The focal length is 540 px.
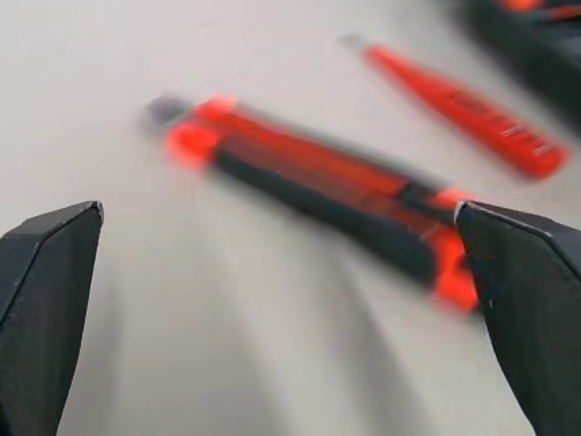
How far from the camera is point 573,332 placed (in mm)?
73

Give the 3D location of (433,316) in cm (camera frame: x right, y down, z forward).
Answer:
(3.9, 2.8, 15.6)

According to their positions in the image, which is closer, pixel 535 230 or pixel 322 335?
pixel 535 230

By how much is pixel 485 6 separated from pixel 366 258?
6.34 inches

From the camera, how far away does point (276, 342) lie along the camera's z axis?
14.3 centimetres

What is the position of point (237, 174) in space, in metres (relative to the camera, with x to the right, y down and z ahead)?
(-0.018, -0.014, 0.178)

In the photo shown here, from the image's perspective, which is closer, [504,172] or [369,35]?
[504,172]

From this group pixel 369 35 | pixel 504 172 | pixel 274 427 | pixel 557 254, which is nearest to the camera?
pixel 557 254

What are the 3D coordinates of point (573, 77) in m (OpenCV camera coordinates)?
(0.113, -0.057, 0.222)

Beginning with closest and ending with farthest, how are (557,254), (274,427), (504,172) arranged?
1. (557,254)
2. (274,427)
3. (504,172)

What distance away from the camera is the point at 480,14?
10.30 inches

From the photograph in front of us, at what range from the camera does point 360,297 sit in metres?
0.156

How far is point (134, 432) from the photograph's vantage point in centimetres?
11.9

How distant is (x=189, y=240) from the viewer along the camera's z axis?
0.519ft

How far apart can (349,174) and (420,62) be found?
95mm

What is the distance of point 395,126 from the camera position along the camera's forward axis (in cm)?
21.3

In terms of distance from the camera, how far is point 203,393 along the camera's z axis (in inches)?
5.14

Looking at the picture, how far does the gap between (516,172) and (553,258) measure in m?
0.139

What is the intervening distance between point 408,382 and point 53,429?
94 millimetres

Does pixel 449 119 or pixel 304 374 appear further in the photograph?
pixel 449 119

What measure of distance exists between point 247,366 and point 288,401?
1.3cm

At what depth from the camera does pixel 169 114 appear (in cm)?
19.4

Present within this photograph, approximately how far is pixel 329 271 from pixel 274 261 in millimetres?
16
